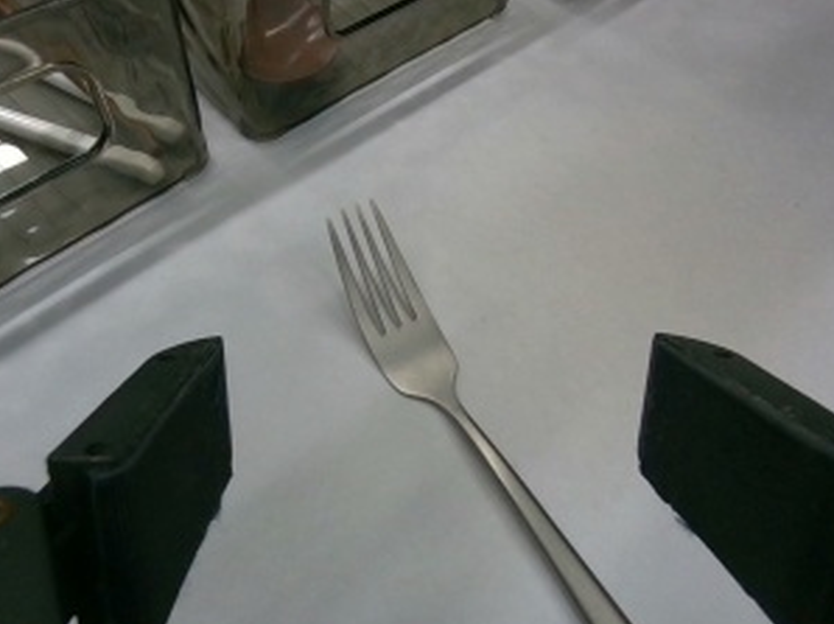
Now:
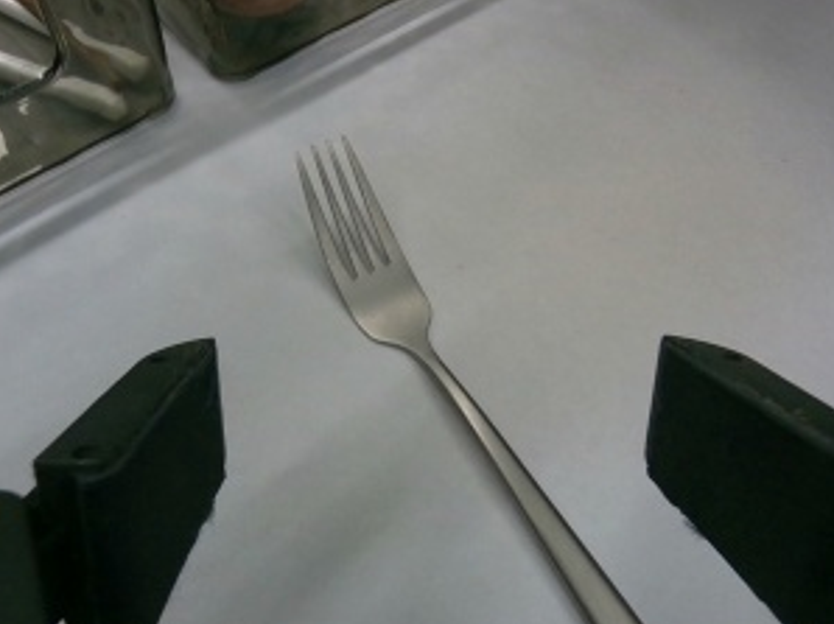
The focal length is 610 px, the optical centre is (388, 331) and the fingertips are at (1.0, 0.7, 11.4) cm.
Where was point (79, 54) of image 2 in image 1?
[123, 125]
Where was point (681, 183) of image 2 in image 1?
[695, 230]
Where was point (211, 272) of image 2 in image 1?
[245, 329]
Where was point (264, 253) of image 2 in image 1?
[295, 308]
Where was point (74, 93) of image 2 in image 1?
[118, 161]
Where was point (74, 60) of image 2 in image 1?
[118, 131]
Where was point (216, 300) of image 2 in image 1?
[251, 356]
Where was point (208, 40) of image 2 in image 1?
[240, 103]
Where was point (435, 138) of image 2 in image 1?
[456, 193]
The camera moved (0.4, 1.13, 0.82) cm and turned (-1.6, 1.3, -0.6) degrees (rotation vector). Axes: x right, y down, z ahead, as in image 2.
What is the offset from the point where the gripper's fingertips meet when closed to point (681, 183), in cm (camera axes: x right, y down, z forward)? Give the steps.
Same point in image 1: (695, 230)
Lens distortion: small
Without the rotation = (695, 230) rotated by (1.6, -1.3, 0.6) degrees = (680, 217)
Shift in y = 217 - 183 = 34 px
Pixels from centre = 217 - 331 = -114 px
Depth = (focal length × move down - pixels from centre × move ahead) / shift = (610 × 1.13 - (-114) × 0.82) / 34 = (689.3 - (-93.48)) / 34 = 782.78 / 34 = 23.0 cm
Right of the camera ≈ 11.2 cm
Down from the camera ≈ -5.6 cm
From the fingertips = (right, down, depth) - fingertips = (11.2, -5.6, 23.0) - (1.0, 0.7, 11.4) = (10.2, -6.3, 11.6) cm
Between the fingers? no
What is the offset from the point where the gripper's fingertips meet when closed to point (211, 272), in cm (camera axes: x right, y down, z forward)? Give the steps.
Same point in image 1: (245, 329)
Lens distortion: small
Without the rotation = (245, 329) rotated by (1.6, -1.3, 0.6) degrees = (230, 310)
Shift in y = 310 - 272 = 38 px
Pixels from centre = 310 - 331 = -21 px
Depth = (focal length × move down - pixels from centre × move ahead) / shift = (610 × 1.13 - (-21) × 0.82) / 38 = (689.3 - (-17.22)) / 38 = 706.52 / 38 = 18.6 cm
Right of the camera = (x - centre x) × depth / focal length = (211 - 388) × 18.6 / 610 = -5.4 cm
Down from the camera = (y - centre y) × depth / focal length = (272 - 331) × 18.6 / 610 = -1.8 cm
From the fingertips = (right, down, depth) - fingertips = (-5.4, -1.8, 18.6) - (1.0, 0.7, 11.4) = (-6.4, -2.5, 7.2) cm
Between the fingers? no
